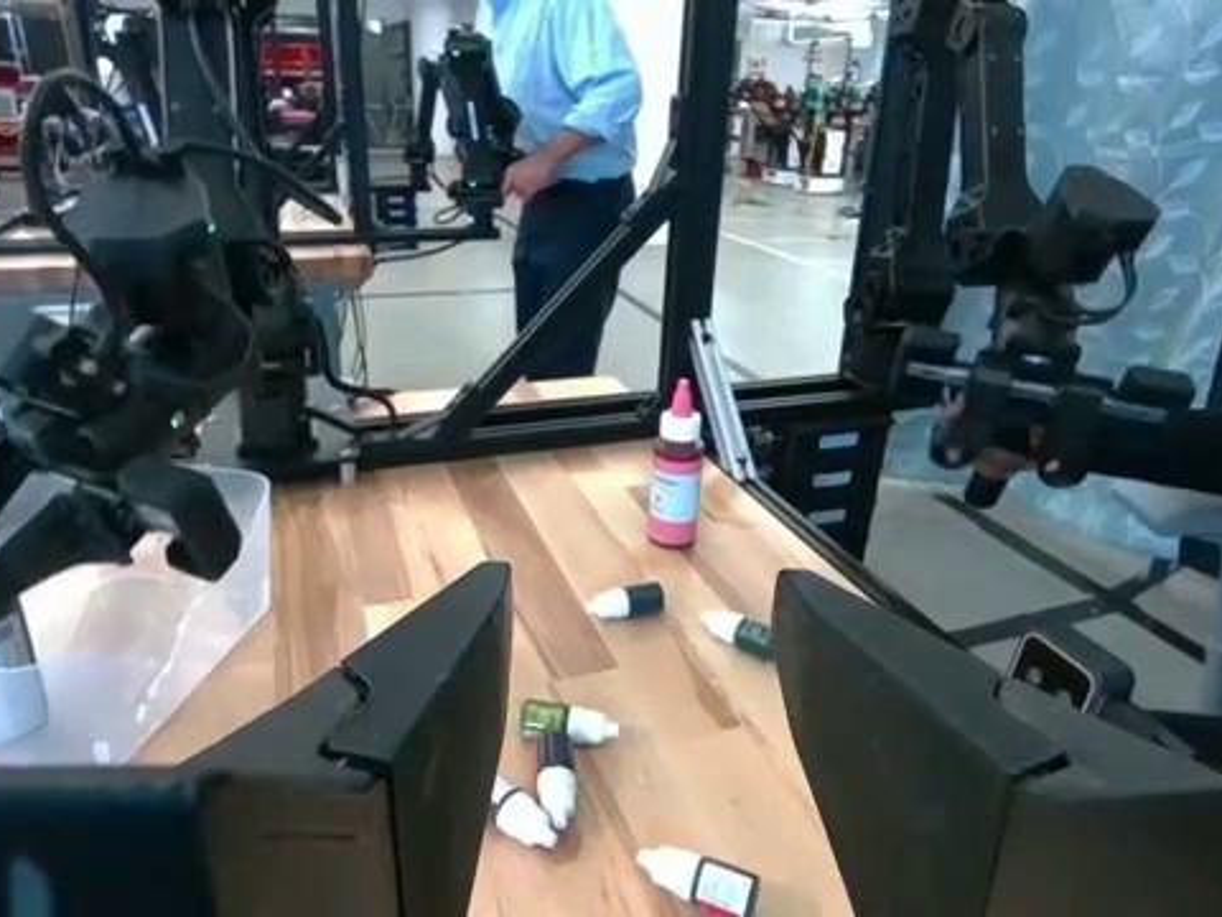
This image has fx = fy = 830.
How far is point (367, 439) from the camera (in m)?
0.716
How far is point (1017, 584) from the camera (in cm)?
224.2
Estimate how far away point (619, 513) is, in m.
0.655
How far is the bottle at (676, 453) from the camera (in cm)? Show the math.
Actual size: about 12.1 cm
Endpoints: (670, 546), (681, 381)
Size in the image = sqrt((681 - 670)^2 + (546 - 381)^2) = 165 px
Depth = focal length * actual size / size in the image = 830 * 12.1 / 165 = 60.9 cm
